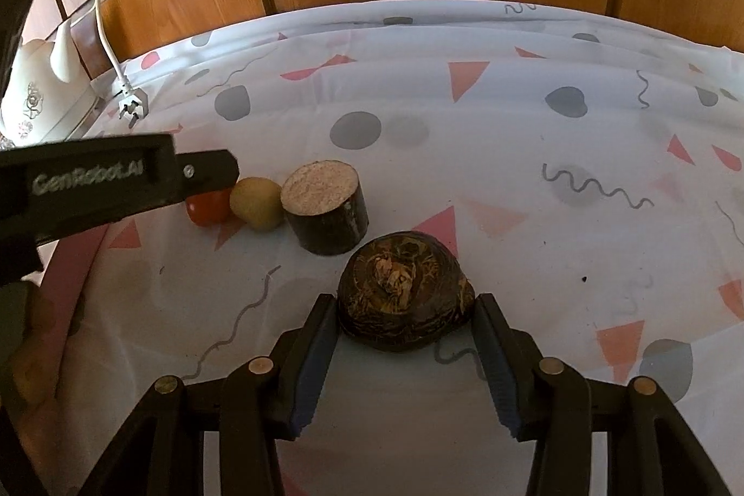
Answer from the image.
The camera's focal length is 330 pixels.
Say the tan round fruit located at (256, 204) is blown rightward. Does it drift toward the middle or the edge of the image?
the middle
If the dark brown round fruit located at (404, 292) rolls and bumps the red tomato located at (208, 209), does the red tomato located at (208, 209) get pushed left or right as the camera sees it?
left
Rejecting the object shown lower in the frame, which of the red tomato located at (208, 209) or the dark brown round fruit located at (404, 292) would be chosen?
the red tomato
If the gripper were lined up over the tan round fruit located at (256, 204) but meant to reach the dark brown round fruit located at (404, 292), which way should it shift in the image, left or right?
right
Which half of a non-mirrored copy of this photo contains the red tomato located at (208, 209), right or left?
left
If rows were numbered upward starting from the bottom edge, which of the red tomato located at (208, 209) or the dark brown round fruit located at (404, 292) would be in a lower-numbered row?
the dark brown round fruit
